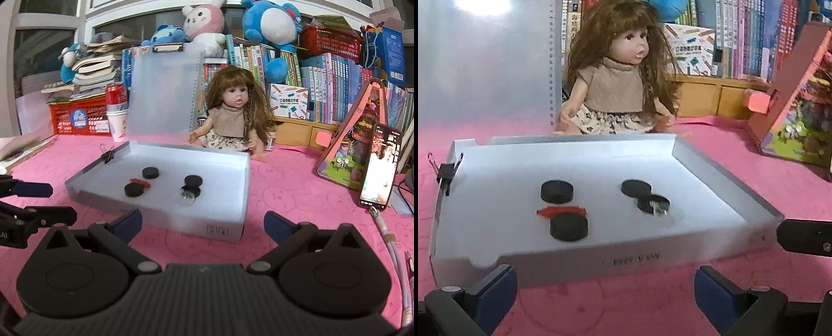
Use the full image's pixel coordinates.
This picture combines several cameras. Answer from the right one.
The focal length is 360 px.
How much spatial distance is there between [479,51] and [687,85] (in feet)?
1.27

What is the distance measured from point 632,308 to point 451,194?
0.22 m

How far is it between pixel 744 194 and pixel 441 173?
307 mm

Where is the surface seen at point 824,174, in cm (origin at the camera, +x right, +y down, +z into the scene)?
(33.7, 0.7, 53.1)

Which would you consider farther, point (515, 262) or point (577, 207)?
point (577, 207)

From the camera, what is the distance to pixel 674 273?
10.73 inches

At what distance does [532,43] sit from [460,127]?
16.1 centimetres

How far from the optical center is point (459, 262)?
8.11 inches

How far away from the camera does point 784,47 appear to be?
763mm

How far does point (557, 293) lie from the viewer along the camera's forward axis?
0.779 ft

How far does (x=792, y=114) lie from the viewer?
0.55 meters

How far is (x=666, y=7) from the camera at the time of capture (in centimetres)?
59.3

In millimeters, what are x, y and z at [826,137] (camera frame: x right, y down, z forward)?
(346, -56, 541)

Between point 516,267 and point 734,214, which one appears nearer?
point 516,267

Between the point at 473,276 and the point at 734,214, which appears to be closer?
the point at 473,276

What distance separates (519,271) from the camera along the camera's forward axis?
0.23 meters

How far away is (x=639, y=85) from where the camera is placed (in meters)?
0.55
